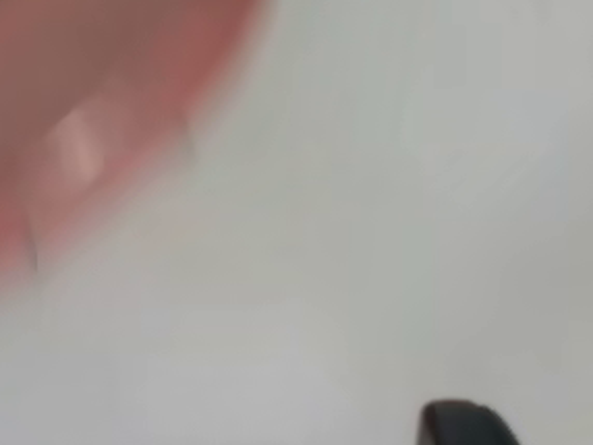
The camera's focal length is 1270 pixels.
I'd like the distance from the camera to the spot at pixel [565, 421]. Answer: 52.7 centimetres
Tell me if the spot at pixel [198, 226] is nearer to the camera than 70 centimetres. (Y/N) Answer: Y
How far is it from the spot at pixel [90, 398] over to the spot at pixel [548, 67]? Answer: 23.8 centimetres
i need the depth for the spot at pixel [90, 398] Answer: 51.5 centimetres
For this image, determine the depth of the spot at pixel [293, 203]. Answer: 53.4 centimetres
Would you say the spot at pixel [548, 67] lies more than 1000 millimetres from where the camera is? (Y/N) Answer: N
